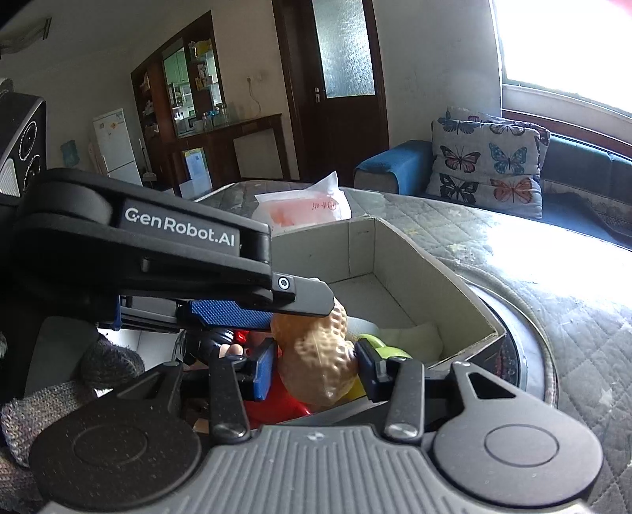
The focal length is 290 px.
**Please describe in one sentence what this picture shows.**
A black gripper labelled GenRobot.AI holds a tan, bumpy, peanut-shaped object near an open box on a table, with a blue sofa, a dark door and a refrigerator in the room behind.

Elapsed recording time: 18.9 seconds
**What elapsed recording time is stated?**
The stated elapsed recording time is 18.9 seconds.

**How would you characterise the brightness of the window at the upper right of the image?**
The window is overexposed and appears almost entirely white.

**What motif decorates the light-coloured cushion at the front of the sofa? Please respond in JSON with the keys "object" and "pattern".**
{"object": "cushion", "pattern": "butterflies"}

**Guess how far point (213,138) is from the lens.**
About 1.88 m

